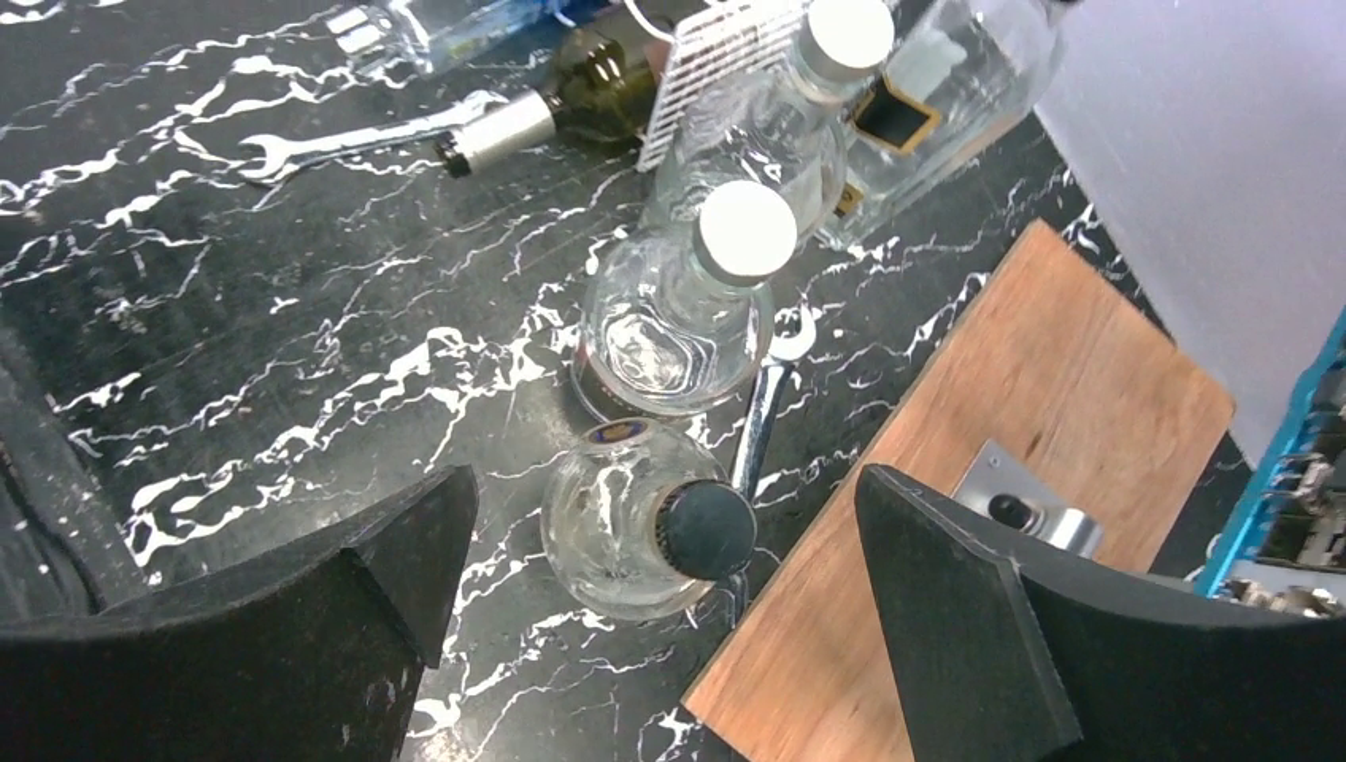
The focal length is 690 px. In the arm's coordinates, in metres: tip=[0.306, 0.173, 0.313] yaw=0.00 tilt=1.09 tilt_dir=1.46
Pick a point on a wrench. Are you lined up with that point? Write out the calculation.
Wrench: pixel (288, 154)
Going straight down, the gripper lands at: (595, 501)
Error right in the picture ≈ -0.181 m
Error up in the picture ≈ 0.222 m
Picture right, in the arm's axes = (cos(yaw), sin(yaw)) = (cos(0.00), sin(0.00)) = (1.000, 0.000)
Picture up, in the arm's axes = (-sin(yaw), cos(yaw)) = (0.000, 1.000)
Move = error right × picture right + error up × picture up = -0.181 × (1.000, 0.000) + 0.222 × (0.000, 1.000) = (-0.181, 0.222) m
Goal = tip + move = (0.306, 0.173) + (-0.181, 0.222) = (0.125, 0.395) m
Distance to move = √((-0.181)² + 0.222²) = 0.286 m
Lined up (within 0.02 m)? 0.286 ≥ 0.02, so no
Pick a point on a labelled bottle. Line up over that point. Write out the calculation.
Labelled bottle: pixel (680, 313)
Going straight down, the gripper lands at: (595, 501)
Error right in the picture ≈ 0.032 m
Error up in the picture ≈ 0.076 m
Picture right, in the arm's axes = (cos(yaw), sin(yaw)) = (cos(0.00), sin(0.00)) = (1.000, 0.000)
Picture up, in the arm's axes = (-sin(yaw), cos(yaw)) = (0.000, 1.000)
Move = error right × picture right + error up × picture up = 0.032 × (1.000, 0.000) + 0.076 × (0.000, 1.000) = (0.032, 0.076) m
Goal = tip + move = (0.306, 0.173) + (0.032, 0.076) = (0.338, 0.249) m
Distance to move = √(0.032² + 0.076²) = 0.082 m
Lined up to begin with (within 0.02 m)? 0.082 ≥ 0.02, so no
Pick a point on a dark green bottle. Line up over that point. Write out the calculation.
Dark green bottle: pixel (591, 103)
Going straight down, the gripper lands at: (595, 501)
Error right in the picture ≈ 0.004 m
Error up in the picture ≈ 0.245 m
Picture right, in the arm's axes = (cos(yaw), sin(yaw)) = (cos(0.00), sin(0.00)) = (1.000, 0.000)
Picture up, in the arm's axes = (-sin(yaw), cos(yaw)) = (0.000, 1.000)
Move = error right × picture right + error up × picture up = 0.004 × (1.000, 0.000) + 0.245 × (0.000, 1.000) = (0.004, 0.245) m
Goal = tip + move = (0.306, 0.173) + (0.004, 0.245) = (0.310, 0.418) m
Distance to move = √(0.004² + 0.245²) = 0.245 m
Lined up to begin with (within 0.02 m)? 0.245 ≥ 0.02, so no
